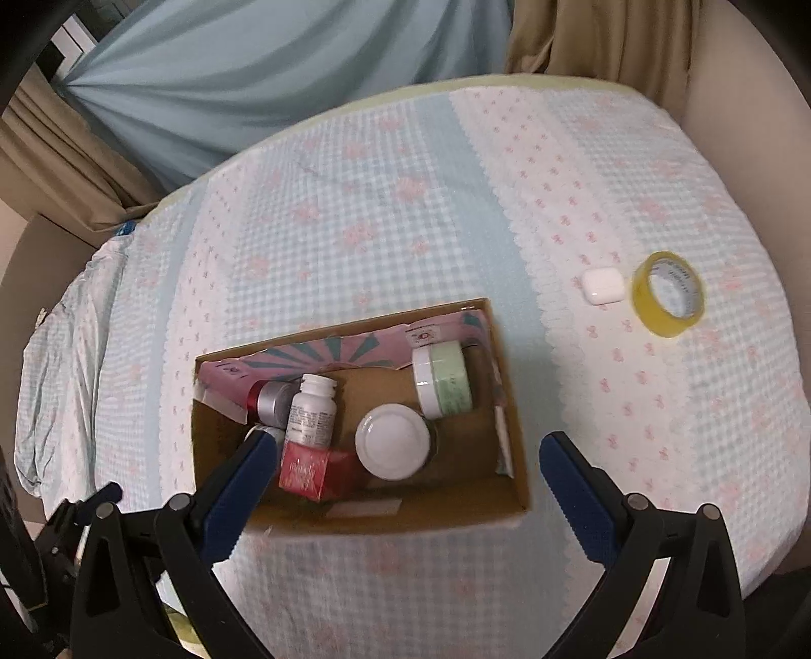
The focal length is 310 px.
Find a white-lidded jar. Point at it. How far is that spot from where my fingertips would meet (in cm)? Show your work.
Where the fingertips would meet: at (409, 432), depth ≈ 12.9 cm
White-lidded jar: at (394, 440), depth ≈ 26.5 cm
Forward = object depth - fingertip depth = 26.5 - 12.9 = 13.6 cm
Right of the fingertips ≈ -1.2 cm
Down from the fingertips ≈ 4.6 cm
Distance = sqrt(forward^2 + right^2 + down^2) = sqrt(13.6^2 + (-1.2)^2 + 4.6^2) = 14.4 cm
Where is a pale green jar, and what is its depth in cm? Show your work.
Pixel: (444, 377)
Opposite edges: (433, 344), (448, 416)
Size in pixels = sqrt((448 - 433)^2 + (416 - 344)^2) = 74 px
Physical size ≈ 6.6 cm
Distance from the camera = focal length * physical size / size in pixels = 310 * 6.6 / 74 = 27.6 cm
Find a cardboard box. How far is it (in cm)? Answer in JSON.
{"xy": [456, 511], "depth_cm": 20.9}
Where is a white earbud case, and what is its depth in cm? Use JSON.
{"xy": [600, 285], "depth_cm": 29.3}
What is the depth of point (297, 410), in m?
0.304
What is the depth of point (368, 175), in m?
0.430
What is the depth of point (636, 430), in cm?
25.1
